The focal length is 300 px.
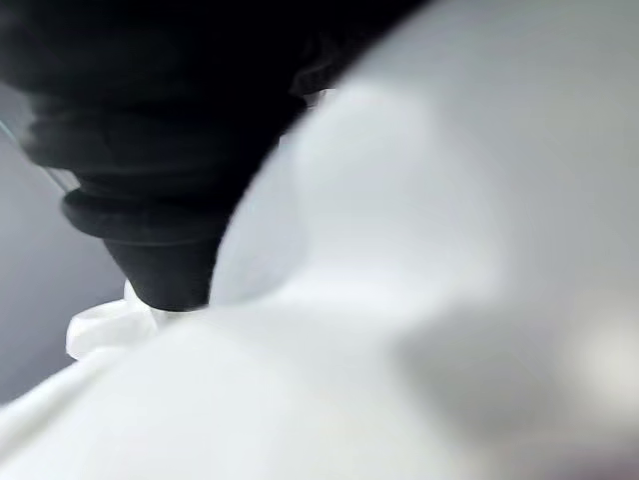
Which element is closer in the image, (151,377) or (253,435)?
(253,435)

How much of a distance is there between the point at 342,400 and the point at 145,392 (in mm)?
59

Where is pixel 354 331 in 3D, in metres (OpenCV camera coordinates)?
(0.012, 0.022, 0.083)

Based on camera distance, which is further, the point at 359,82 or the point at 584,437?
the point at 359,82

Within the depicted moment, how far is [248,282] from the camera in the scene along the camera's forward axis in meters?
0.104

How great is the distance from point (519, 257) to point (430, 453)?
0.162 feet

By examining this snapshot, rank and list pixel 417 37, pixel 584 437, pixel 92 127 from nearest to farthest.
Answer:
pixel 584 437, pixel 417 37, pixel 92 127

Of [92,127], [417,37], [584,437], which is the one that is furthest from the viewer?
[92,127]

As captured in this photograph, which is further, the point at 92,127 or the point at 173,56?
the point at 92,127

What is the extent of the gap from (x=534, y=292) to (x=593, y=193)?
25 mm

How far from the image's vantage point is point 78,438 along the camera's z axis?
117mm

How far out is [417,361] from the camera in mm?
74

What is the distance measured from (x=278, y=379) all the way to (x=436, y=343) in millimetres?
41

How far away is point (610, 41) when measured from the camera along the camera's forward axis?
0.061m

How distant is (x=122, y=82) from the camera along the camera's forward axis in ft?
0.261

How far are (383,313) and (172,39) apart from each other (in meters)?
0.089

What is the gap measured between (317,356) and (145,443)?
6.9 cm

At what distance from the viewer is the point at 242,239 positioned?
109 mm

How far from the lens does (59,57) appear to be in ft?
0.233

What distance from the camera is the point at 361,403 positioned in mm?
70

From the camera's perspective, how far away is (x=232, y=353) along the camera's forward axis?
87 millimetres

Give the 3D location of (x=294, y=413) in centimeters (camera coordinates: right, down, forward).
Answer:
(-0.4, 3.8, 7.0)

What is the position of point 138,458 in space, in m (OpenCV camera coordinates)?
(-0.060, 0.071, 0.104)
